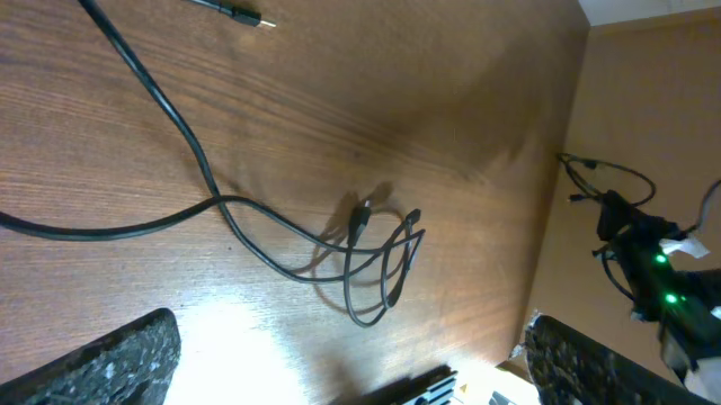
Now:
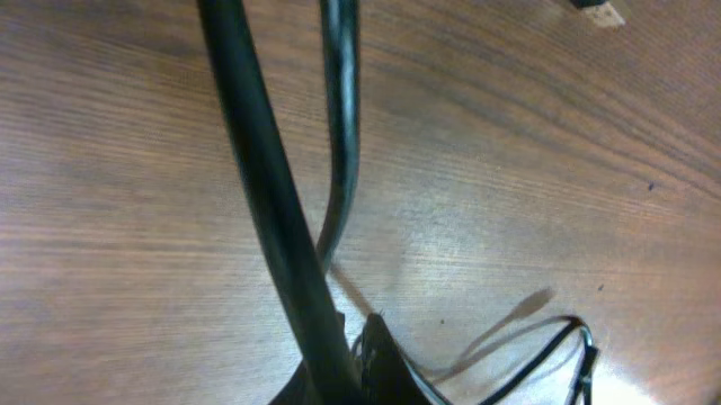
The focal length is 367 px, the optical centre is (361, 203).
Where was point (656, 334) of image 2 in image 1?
[424, 273]
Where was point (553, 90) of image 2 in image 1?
[257, 92]
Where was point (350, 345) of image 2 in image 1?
on the gripper
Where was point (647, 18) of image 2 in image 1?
[303, 56]
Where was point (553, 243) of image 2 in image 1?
[299, 192]
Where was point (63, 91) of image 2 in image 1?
out of view
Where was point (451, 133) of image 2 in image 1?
[194, 114]
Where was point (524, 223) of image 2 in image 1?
[269, 175]
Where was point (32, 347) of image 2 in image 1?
out of view
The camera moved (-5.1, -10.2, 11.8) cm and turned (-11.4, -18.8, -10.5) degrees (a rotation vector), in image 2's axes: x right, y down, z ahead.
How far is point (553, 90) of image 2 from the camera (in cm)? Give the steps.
Same point in image 1: (257, 92)
Lens distortion: small
Corrected for the turn = (257, 92) rotated by (11.4, 18.8, 10.5) degrees = (406, 3)
Parallax in x = 406 - 553 = -147 px
Pixels from centre = 406 - 361 = 45 px
Depth = (focal length × move right - pixels from centre × move ahead) / parallax = (367 × (-5.1) - 45 × 11.8) / (-147) = (-1871.7 - 531) / (-147) = -2402.7 / (-147) = 16.3 cm
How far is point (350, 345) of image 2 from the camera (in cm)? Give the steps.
Same point in image 1: it moves with the camera, so can't triangulate
Estimated depth ≈ 7.5 cm
